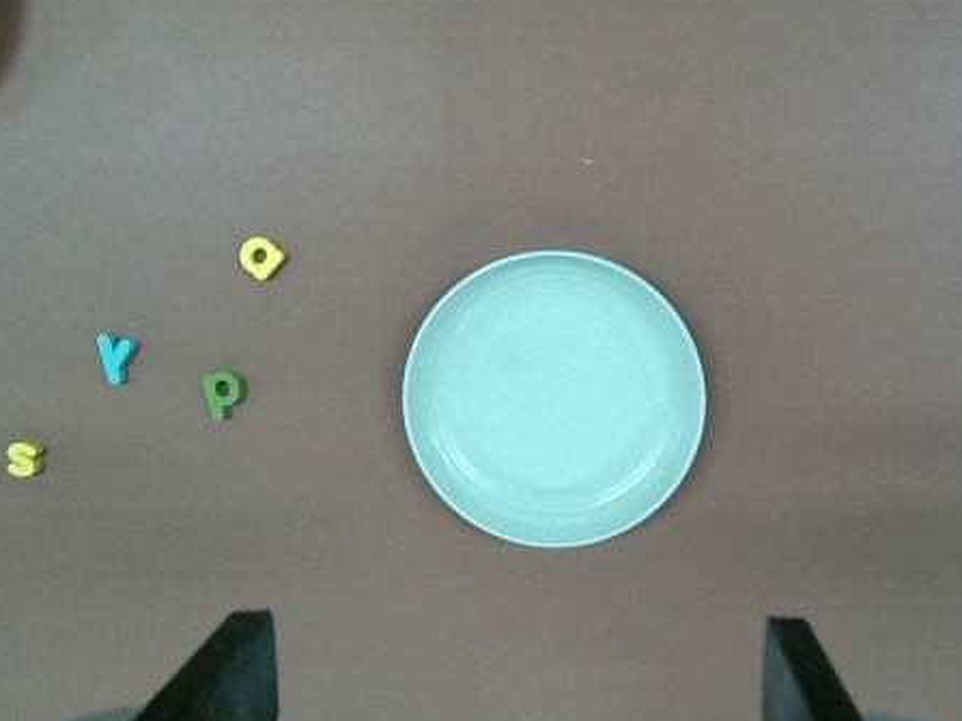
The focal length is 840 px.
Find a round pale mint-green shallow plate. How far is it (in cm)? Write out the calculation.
Position in the image: (556, 382)
Edge pixels: (403, 400), (704, 400)
Apparent size = 704 - 403 = 301 px
Physical size ≈ 19.9 cm
Distance = focal length * physical size / apparent size = 840 * 19.9 / 301 = 55.5 cm
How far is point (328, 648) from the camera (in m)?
0.60
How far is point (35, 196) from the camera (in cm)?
56.0
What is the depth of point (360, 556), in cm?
59.0
